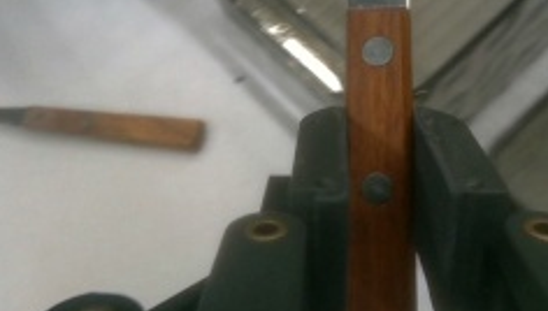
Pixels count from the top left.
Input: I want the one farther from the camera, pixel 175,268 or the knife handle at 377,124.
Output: Pixel 175,268.
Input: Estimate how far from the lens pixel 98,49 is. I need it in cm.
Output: Approximately 30.0 cm.
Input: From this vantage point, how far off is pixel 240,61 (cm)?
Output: Approximately 27.1 cm.
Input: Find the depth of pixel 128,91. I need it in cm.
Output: Approximately 28.2 cm.
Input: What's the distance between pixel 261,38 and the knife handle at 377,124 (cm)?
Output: Approximately 18.1 cm.
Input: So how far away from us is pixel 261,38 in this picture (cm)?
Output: Approximately 25.4 cm.
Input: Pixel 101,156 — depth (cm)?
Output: Approximately 27.0 cm.
